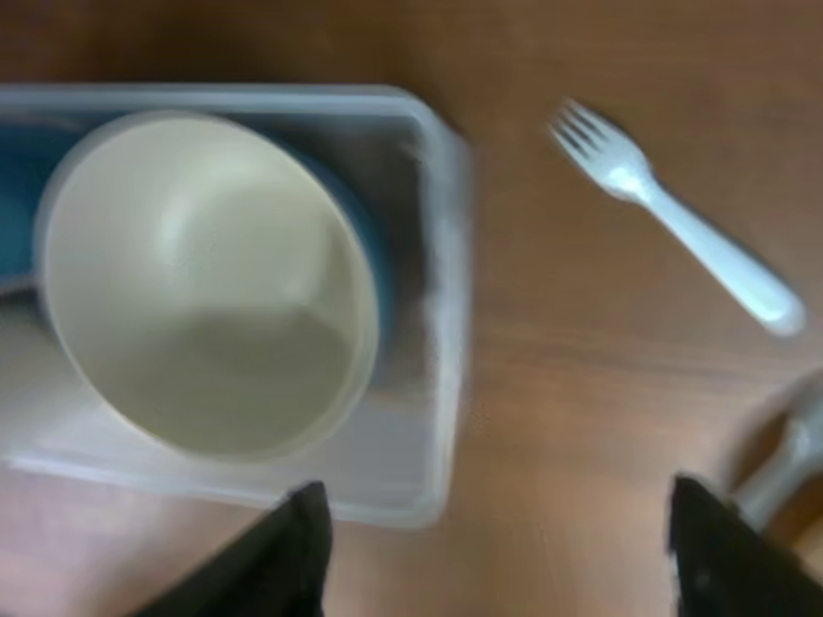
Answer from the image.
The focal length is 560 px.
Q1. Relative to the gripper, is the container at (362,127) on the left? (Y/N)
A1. Y

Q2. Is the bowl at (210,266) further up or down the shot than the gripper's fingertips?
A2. up

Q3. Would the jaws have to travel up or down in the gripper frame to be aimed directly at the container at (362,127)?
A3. up

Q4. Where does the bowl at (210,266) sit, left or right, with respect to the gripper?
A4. left

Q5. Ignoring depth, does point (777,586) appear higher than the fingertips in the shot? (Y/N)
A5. N

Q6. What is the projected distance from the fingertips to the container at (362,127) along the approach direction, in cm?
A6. 25.0

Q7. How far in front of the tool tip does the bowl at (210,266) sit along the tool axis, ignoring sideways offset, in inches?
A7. 10.1

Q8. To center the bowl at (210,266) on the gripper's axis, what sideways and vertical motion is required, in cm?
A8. left: 17.7 and down: 5.2

